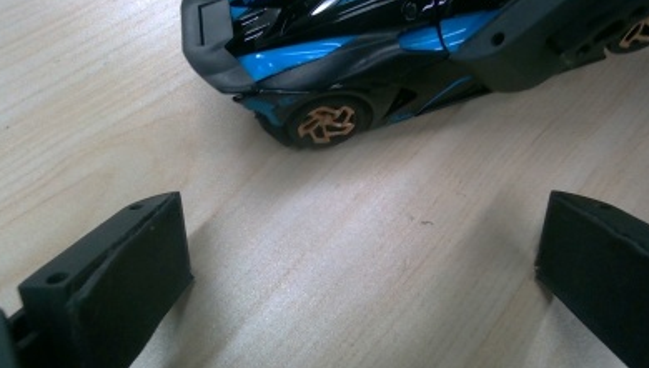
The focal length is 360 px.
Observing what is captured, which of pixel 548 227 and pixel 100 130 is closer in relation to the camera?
pixel 548 227

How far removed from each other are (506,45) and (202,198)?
0.288ft

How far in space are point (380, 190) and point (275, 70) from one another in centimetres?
4.5

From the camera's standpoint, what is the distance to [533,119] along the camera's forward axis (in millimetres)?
118

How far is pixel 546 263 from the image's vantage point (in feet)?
0.29

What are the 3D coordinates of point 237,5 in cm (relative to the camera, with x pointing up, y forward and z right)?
(4.9, 9.8, -2.4)

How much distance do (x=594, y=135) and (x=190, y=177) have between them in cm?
12.9

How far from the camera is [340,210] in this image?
10.4cm

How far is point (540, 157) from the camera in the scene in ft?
0.37

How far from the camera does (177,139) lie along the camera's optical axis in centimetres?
11.5

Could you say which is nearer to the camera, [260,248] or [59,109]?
[260,248]

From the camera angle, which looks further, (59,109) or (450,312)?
(59,109)

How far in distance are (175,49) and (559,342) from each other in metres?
0.15

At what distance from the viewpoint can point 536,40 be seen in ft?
0.26

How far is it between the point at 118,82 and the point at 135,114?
0.02 meters

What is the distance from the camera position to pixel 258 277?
9.6 cm

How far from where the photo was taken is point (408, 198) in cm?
10.6

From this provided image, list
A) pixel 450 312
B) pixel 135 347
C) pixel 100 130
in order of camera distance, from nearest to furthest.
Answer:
1. pixel 135 347
2. pixel 450 312
3. pixel 100 130

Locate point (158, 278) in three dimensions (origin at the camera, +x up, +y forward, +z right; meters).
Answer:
(-0.019, 0.072, -0.033)

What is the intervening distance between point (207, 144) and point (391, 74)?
0.06 m

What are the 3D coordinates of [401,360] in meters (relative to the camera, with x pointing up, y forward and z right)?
(-0.043, 0.087, 0.019)

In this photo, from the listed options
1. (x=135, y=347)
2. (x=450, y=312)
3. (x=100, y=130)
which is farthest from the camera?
(x=100, y=130)

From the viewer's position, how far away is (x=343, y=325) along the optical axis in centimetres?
9.0
